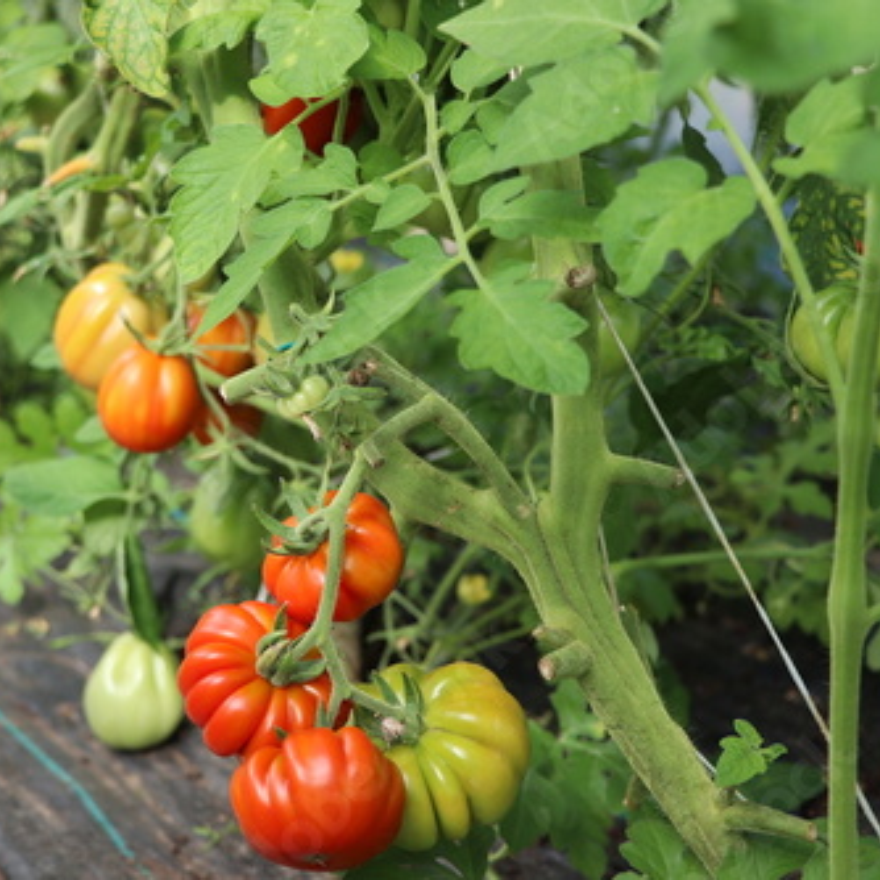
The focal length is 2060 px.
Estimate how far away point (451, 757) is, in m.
0.927
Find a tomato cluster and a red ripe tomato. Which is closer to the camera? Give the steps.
Tomato cluster: pixel (148, 364), depth ≈ 119.2 cm
Red ripe tomato: pixel (241, 686), depth ≈ 93.9 cm
Comparison: 93.9 < 119.2
Closer: red ripe tomato
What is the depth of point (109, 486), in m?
1.300
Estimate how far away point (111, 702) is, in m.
1.397
